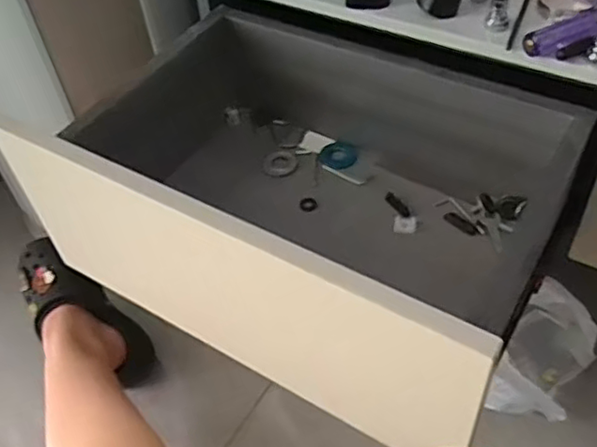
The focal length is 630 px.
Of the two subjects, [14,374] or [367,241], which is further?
[14,374]

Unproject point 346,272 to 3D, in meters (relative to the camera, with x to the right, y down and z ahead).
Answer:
(0.034, 0.035, 0.446)

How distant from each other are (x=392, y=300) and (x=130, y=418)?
0.41 meters

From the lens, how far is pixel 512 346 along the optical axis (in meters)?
0.86

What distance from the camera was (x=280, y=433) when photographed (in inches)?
32.03

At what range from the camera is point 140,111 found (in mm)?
711

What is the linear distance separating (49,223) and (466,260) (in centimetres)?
45.3

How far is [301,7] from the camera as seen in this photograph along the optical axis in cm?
66.8

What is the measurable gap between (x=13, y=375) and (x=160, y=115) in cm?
42.8

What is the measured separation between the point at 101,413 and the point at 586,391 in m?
0.62

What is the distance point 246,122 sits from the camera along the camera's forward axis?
2.724 feet

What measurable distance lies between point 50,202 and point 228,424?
0.40 metres

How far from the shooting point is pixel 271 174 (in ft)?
2.53

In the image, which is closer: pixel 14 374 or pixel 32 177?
pixel 32 177

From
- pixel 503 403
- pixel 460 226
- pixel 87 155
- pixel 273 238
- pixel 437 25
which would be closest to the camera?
pixel 273 238

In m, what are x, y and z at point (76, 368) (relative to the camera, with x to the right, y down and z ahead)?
(-0.263, 0.172, 0.752)

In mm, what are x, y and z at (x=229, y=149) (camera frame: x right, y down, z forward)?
(-87, -93, 799)

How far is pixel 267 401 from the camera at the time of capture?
2.712 ft

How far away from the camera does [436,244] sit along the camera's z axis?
0.69m

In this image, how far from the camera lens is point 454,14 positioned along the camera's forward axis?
1.985ft

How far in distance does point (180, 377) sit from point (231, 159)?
324 mm

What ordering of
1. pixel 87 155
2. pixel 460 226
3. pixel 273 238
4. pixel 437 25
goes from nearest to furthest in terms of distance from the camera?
pixel 273 238, pixel 87 155, pixel 437 25, pixel 460 226

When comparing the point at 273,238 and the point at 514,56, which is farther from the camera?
the point at 514,56
